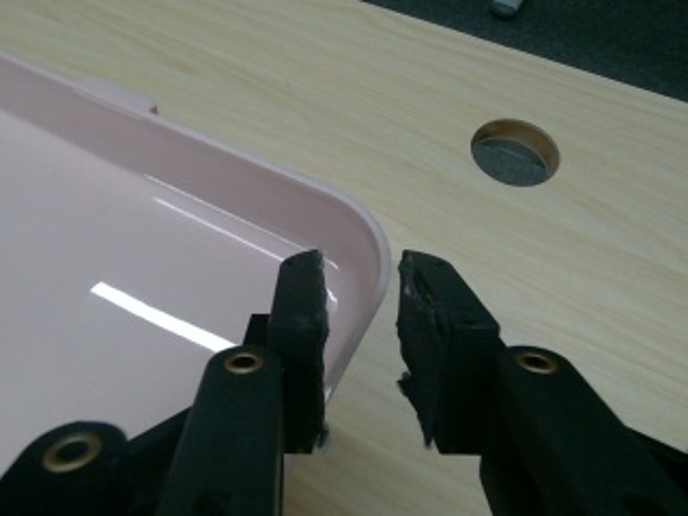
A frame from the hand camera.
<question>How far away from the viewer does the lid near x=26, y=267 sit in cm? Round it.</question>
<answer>17</answer>
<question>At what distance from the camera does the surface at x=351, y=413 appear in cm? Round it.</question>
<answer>20</answer>
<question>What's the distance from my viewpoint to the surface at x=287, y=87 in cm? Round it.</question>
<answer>29</answer>
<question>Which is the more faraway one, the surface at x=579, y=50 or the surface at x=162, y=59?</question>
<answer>surface at x=579, y=50</answer>
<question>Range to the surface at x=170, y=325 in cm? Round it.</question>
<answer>17</answer>
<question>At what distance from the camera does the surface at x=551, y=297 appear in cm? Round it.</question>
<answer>23</answer>
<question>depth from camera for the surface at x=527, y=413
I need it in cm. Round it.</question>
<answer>6</answer>
